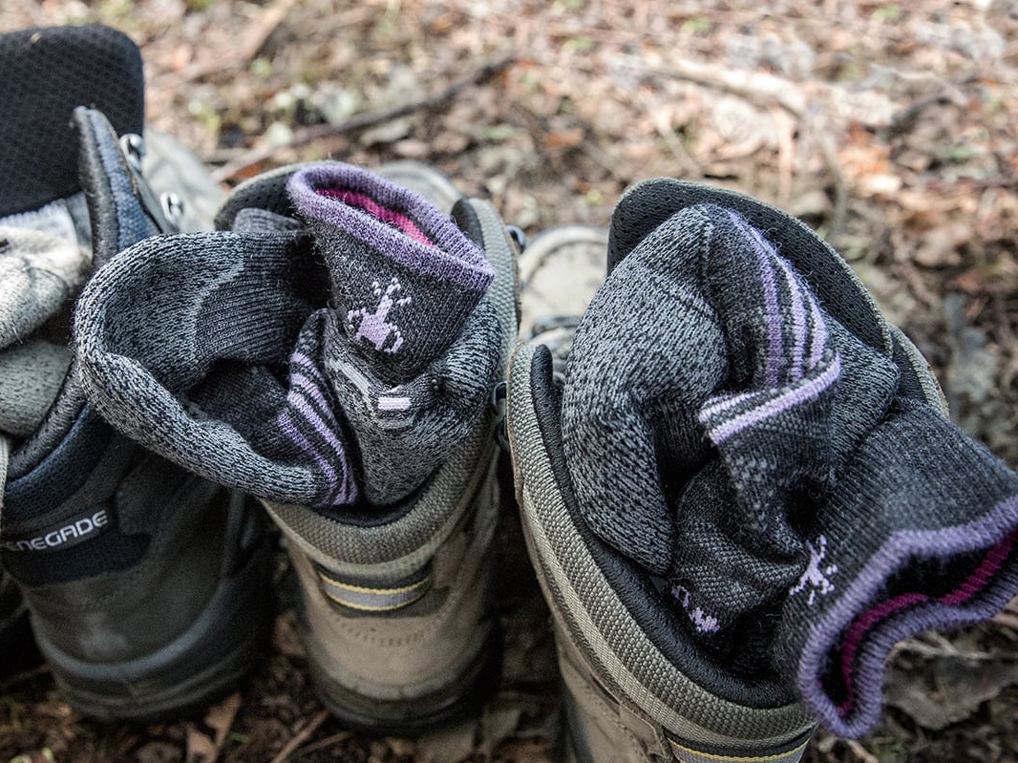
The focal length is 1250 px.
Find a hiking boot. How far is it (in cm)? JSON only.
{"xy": [14, 393], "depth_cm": 45.3}
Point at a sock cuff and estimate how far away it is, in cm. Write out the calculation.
Location: (390, 222)
Endpoints: (295, 173), (492, 277)
Apparent span = √((492 - 295)² + (277 - 173)²) = 223 px
Actual span ≈ 7.7 cm
Distance = focal length × actual span / apparent span = 1250 × 7.7 / 223 = 43.2 cm
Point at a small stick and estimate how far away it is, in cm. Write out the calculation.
Location: (359, 121)
Endpoints: (213, 173), (512, 60)
Apparent span = √((512 - 213)² + (173 - 60)²) = 320 px
Actual span ≈ 20.5 cm
Distance = focal length × actual span / apparent span = 1250 × 20.5 / 320 = 80.1 cm
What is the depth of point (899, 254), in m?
0.685
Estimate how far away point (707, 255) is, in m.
0.404
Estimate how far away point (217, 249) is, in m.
0.436
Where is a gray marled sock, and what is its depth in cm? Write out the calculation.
Location: (782, 458)
Endpoints: (613, 229), (924, 628)
Apparent span = √((924 - 613)² + (628 - 229)²) = 506 px
Actual span ≈ 15.6 cm
Distance = focal length × actual span / apparent span = 1250 × 15.6 / 506 = 38.5 cm
